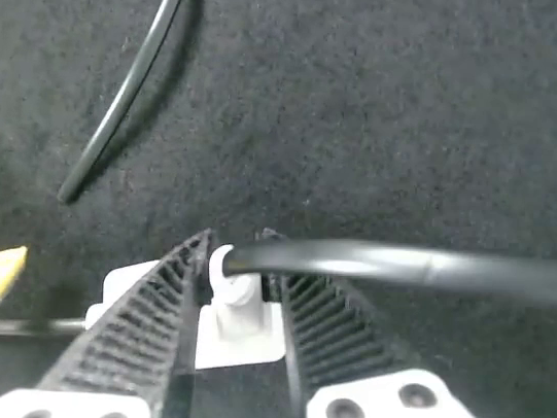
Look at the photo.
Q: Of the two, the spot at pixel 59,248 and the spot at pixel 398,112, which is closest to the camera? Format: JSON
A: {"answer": "spot at pixel 398,112"}
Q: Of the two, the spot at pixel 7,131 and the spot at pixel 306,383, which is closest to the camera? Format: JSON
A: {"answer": "spot at pixel 306,383"}
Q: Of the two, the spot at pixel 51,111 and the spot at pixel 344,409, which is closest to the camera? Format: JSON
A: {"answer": "spot at pixel 344,409"}
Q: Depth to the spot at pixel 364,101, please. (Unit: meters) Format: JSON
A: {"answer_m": 0.132}
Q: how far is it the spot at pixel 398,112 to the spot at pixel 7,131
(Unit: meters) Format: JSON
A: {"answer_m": 0.125}
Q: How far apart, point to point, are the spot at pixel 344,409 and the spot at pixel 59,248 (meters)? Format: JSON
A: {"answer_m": 0.111}
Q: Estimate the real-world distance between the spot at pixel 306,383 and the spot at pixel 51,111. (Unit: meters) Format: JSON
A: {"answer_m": 0.119}
